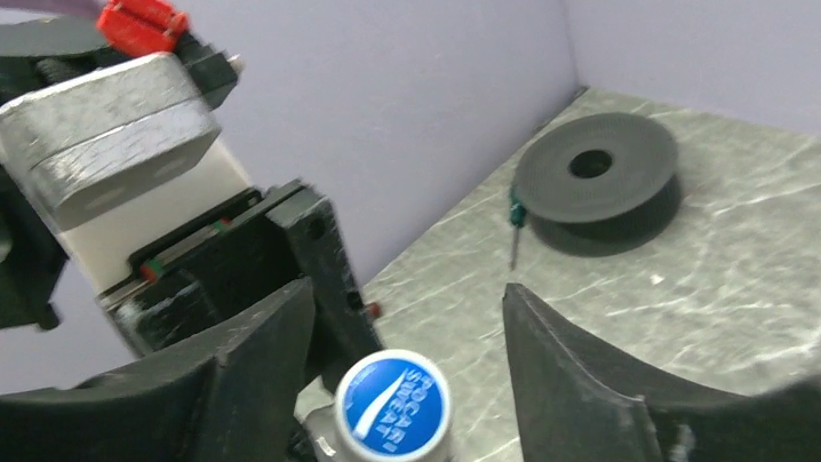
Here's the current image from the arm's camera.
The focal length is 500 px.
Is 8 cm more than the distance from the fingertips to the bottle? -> yes
